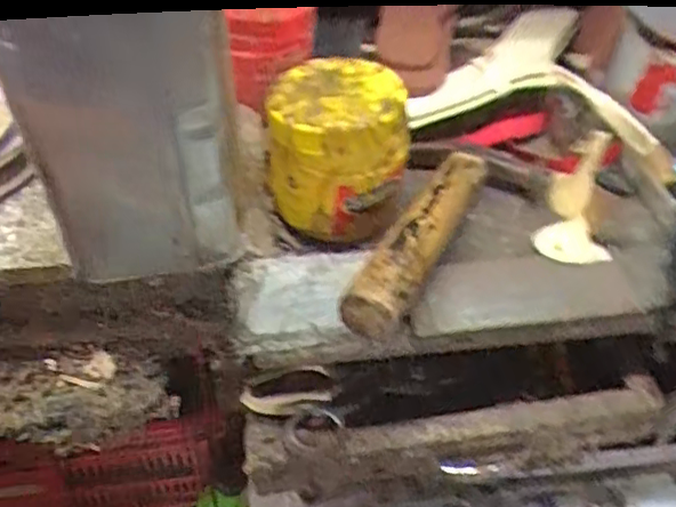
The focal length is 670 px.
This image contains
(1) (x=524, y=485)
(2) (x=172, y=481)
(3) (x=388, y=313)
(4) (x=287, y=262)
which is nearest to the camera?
(3) (x=388, y=313)

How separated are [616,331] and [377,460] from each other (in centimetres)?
18.7

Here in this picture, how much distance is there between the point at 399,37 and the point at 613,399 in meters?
0.377

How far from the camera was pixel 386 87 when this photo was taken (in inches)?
17.34

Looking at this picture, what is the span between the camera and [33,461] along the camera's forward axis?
0.724m

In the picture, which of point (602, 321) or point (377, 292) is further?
point (602, 321)

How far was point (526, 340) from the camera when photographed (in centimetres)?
45.6

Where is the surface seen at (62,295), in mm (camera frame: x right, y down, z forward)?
(-181, 27, 440)

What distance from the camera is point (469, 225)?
51.0cm

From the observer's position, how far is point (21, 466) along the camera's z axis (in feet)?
2.409

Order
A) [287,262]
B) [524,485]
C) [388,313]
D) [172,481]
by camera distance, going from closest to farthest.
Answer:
[388,313] → [287,262] → [524,485] → [172,481]

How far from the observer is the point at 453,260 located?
0.477m

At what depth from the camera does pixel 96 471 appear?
2.533 ft

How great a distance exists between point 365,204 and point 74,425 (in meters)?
0.252

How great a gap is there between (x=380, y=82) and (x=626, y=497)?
0.377m

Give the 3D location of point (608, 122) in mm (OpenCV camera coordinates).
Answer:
(200, -97, 495)

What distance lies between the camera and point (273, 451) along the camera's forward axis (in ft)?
1.458

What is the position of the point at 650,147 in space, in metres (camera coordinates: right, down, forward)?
(0.230, -0.078, 0.492)

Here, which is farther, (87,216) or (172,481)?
(172,481)

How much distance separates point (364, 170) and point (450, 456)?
20.7 cm

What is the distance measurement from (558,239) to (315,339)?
0.651 feet

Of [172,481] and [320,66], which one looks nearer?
[320,66]

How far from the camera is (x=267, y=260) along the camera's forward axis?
1.431ft
